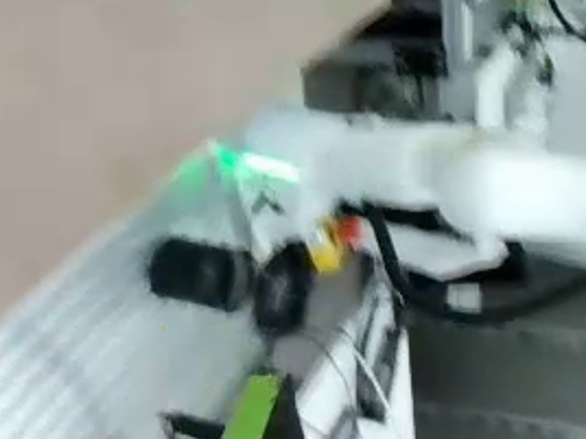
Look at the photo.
pixel (560, 392) distance from lens (cm): 319.8
3D dist pixel (383, 70) to pixel (219, 108) (cm): 141.9
camera-to-pixel (401, 90) distance (cm): 212.2
estimated depth of pixel (178, 64) (cm): 71.3
pixel (86, 346) depth value (cm): 84.0
